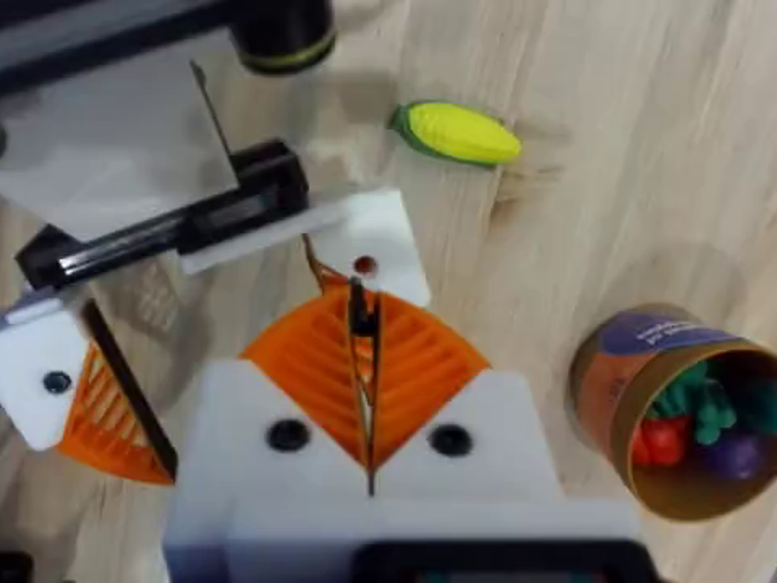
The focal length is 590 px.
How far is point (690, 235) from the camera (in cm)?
46.9
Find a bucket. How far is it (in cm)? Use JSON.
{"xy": [651, 340], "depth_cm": 42.1}
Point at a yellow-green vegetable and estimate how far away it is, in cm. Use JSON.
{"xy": [447, 130], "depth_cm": 38.2}
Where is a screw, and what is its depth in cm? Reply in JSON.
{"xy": [288, 431], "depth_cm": 14.3}
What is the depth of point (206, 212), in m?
0.20
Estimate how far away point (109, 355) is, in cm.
24.1
